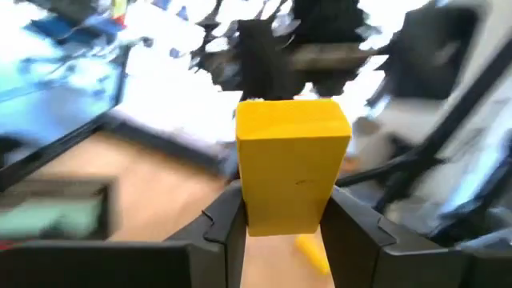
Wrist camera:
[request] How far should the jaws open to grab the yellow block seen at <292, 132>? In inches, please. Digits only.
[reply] 1.2
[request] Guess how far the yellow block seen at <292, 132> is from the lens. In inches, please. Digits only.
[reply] 2.7
